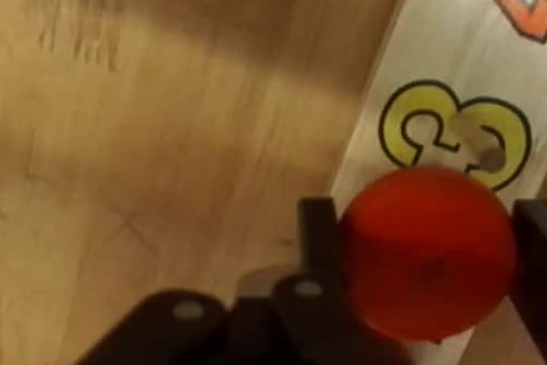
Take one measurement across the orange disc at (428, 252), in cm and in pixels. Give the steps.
True size ≈ 3.6 cm
Edge pixels: (425, 166), (432, 341)
Apparent size = sqrt((432 - 425)^2 + (341 - 166)^2) = 175 px
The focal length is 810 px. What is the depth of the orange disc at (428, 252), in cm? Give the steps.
Depth = focal length * true size / apparent size = 810 * 3.6 / 175 = 16.7 cm
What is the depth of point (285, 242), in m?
0.237
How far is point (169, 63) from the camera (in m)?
0.221
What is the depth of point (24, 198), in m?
0.233
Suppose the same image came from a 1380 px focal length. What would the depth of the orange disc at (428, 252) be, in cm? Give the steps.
Depth = focal length * true size / apparent size = 1380 * 3.6 / 175 = 28.4 cm
